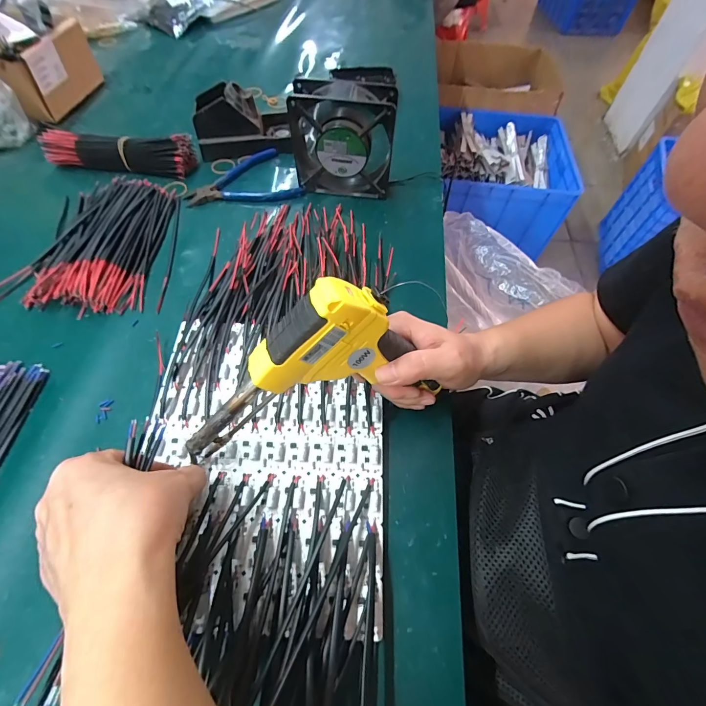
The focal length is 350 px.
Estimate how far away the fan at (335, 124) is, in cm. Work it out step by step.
Edges: (344, 67), (344, 196)
Physical span across the line of sight ≈ 15.6 cm
Span in the image = 196 - 67 = 129 px
Depth = focal length · physical span / span in the image = 350 · 15.6 / 129 = 42.3 cm
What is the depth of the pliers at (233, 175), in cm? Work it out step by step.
Edges: (185, 200), (304, 190)
Physical span across the line of sight ≈ 16.5 cm
Span in the image = √((304 - 185)² + (200 - 190)²) = 119 px
Depth = focal length · physical span / span in the image = 350 · 16.5 / 119 = 48.5 cm
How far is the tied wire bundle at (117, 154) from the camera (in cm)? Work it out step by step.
Edges: (41, 149), (196, 156)
Physical span across the line of sight ≈ 21.4 cm
Span in the image = √((196 - 41)² + (156 - 149)²) = 155 px
Depth = focal length · physical span / span in the image = 350 · 21.4 / 155 = 48.3 cm
